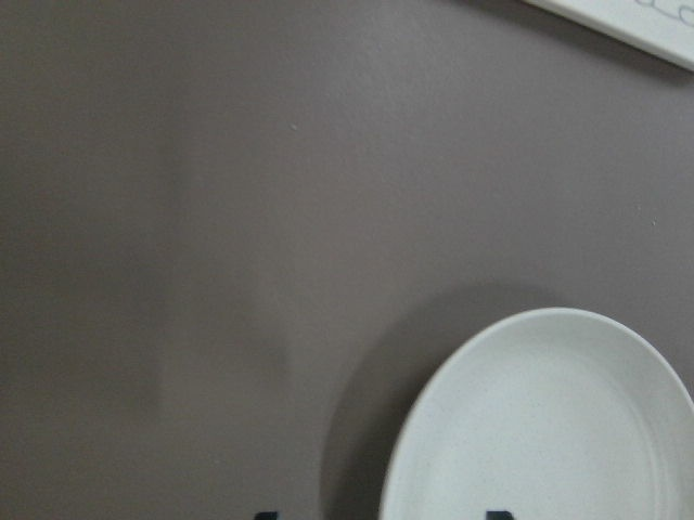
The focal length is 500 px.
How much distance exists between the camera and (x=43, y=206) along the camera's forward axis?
0.198 meters

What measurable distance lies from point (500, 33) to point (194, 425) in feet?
0.832

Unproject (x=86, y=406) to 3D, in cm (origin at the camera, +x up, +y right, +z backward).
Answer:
(-5.6, -10.2, -19.7)

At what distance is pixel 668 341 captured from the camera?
301mm

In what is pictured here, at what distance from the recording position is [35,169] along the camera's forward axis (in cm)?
19.8

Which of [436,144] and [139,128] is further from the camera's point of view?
[436,144]

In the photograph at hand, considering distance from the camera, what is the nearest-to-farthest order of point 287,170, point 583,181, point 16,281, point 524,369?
point 16,281, point 287,170, point 524,369, point 583,181

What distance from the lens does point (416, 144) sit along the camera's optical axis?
255mm

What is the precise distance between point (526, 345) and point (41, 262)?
220 millimetres

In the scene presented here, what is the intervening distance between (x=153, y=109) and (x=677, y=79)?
1.041ft

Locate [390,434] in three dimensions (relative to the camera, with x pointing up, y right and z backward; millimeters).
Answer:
(-81, 20, -237)

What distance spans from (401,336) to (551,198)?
119 mm

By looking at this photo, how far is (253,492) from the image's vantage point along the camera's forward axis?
0.703 ft

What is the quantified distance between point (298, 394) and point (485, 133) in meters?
0.166

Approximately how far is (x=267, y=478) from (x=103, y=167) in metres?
0.148

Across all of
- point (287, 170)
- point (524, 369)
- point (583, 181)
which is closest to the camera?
point (287, 170)

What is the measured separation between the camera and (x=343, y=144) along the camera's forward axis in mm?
242

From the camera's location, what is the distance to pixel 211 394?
8.38 inches

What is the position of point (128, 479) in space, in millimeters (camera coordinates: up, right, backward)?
(-86, -87, -200)

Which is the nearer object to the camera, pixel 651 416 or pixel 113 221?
pixel 113 221

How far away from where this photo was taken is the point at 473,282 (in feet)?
0.851

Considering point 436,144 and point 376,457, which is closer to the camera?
point 376,457

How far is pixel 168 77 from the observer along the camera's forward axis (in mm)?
218
